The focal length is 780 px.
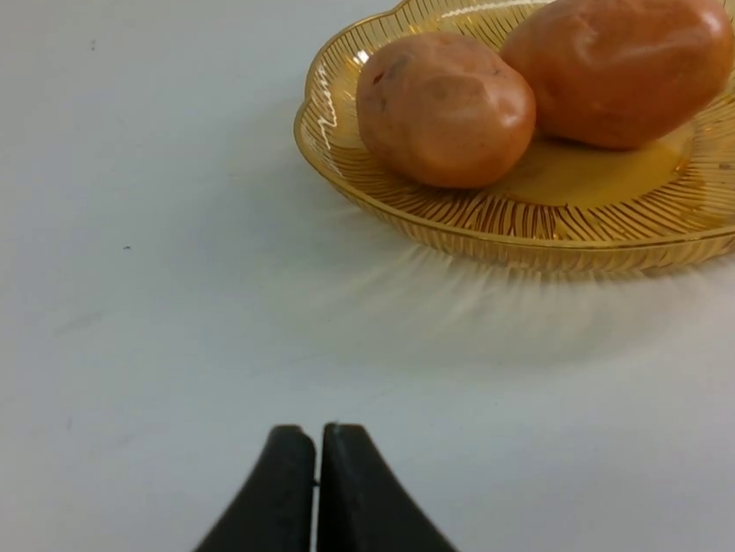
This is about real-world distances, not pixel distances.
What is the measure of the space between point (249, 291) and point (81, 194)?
5.13 inches

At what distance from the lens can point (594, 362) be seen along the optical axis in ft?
0.922

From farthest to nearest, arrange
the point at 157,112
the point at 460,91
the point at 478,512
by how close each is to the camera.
the point at 157,112 > the point at 460,91 > the point at 478,512

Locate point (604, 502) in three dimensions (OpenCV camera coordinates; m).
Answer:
(0.070, 0.068, 0.241)

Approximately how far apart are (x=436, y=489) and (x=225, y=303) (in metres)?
0.123

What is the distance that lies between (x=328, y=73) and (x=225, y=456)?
7.96 inches

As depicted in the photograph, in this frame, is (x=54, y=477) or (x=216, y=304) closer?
(x=54, y=477)

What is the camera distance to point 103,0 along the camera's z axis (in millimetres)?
594

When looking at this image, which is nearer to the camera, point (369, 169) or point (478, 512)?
point (478, 512)

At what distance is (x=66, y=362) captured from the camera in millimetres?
306

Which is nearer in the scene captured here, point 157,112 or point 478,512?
point 478,512

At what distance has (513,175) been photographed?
358 mm

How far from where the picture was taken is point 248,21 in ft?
1.747

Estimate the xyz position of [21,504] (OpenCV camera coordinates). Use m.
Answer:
(-0.117, 0.078, 0.258)

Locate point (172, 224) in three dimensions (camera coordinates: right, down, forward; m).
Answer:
(-0.093, -0.025, 0.368)

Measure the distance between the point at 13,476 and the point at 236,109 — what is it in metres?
0.247

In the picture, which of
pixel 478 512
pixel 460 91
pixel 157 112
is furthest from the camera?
pixel 157 112

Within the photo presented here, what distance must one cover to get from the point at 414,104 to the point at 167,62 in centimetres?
24.4

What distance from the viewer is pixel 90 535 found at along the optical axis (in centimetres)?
24.6

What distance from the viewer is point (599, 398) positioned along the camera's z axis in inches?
10.63

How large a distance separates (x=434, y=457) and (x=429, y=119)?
0.441 feet

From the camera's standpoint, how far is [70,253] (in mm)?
360

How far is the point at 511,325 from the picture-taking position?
11.73 inches
